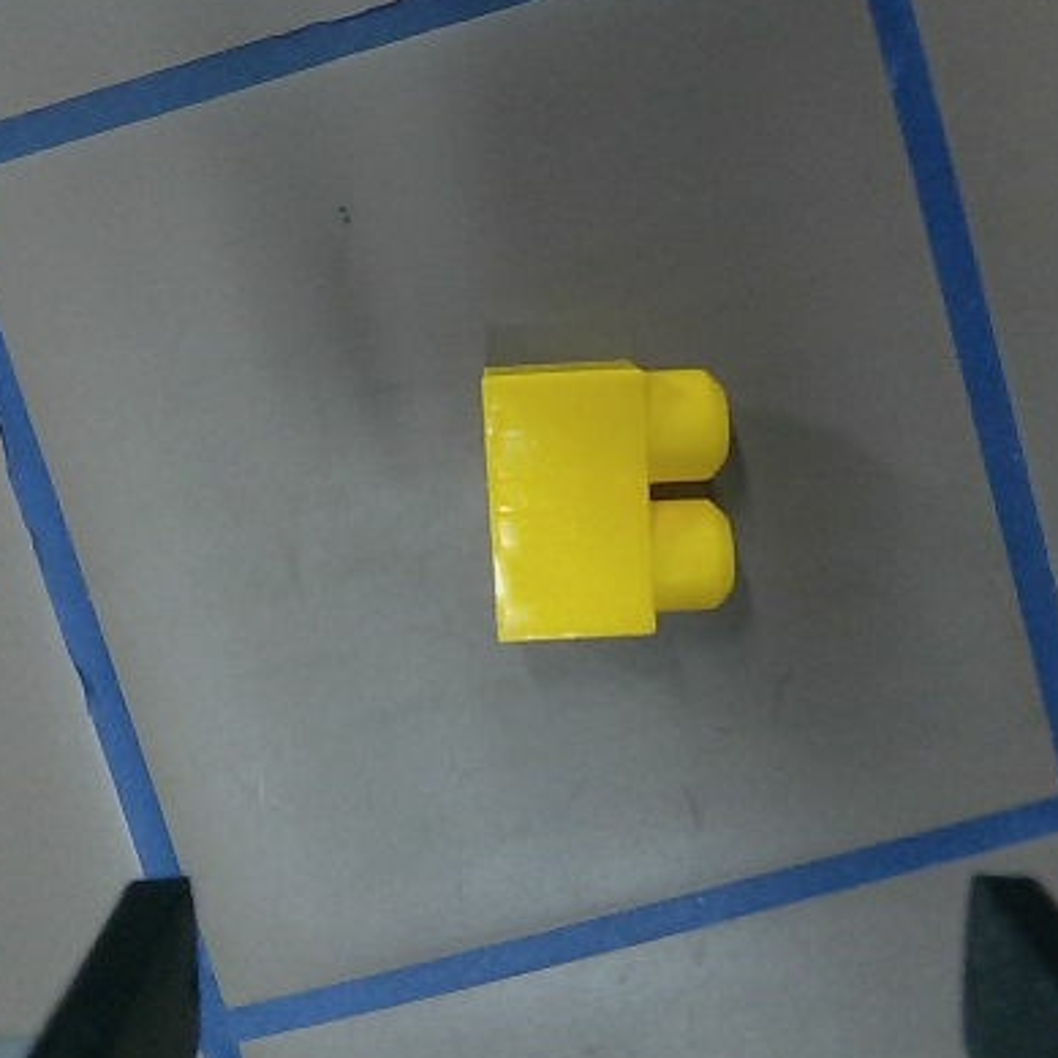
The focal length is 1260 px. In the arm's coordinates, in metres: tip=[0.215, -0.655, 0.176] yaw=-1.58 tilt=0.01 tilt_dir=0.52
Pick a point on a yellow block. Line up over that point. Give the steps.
Yellow block: pixel (596, 556)
Where the gripper would land: (553, 630)
Offset right in the image ≈ 0.011 m
Offset up in the image ≈ 0.017 m
Image right, in the arm's axes = (cos(yaw), sin(yaw)) = (cos(-1.58), sin(-1.58)) = (-0.009, -1.000)
Image up, in the arm's axes = (-sin(yaw), cos(yaw)) = (1.000, -0.009)
Move = offset right × image right + offset up × image up = 0.011 × (-0.009, -1.000) + 0.017 × (1.000, -0.009) = (0.017, -0.011) m
New position = tip + move = (0.215, -0.655) + (0.017, -0.011) = (0.232, -0.666) m
Distance to move = √(0.017² + (-0.011)²) = 0.02025 m
Lined up before moving (within 0.02 m)? 0.02025 ≥ 0.02, so no
